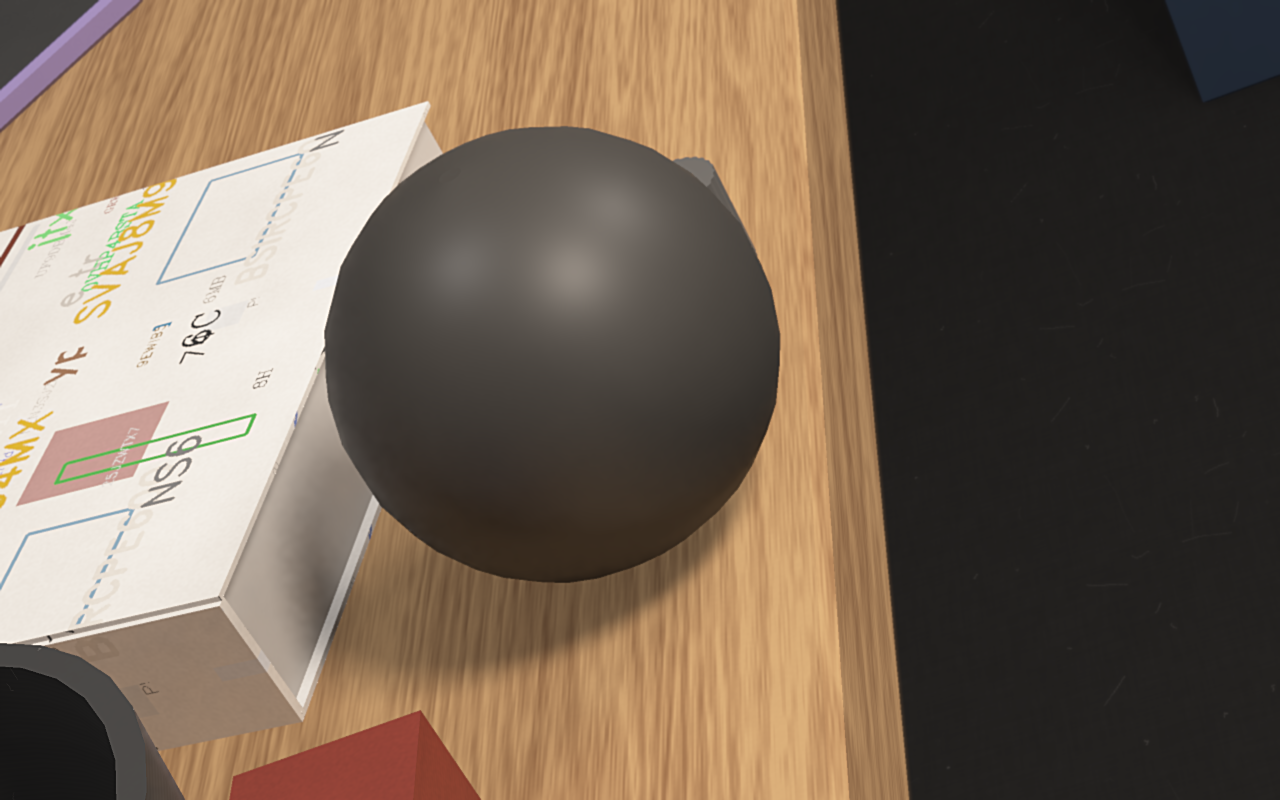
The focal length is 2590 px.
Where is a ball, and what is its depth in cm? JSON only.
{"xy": [552, 354], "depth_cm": 34.6}
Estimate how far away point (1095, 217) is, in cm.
202.1
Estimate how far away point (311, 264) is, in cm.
45.1
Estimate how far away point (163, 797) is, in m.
0.23
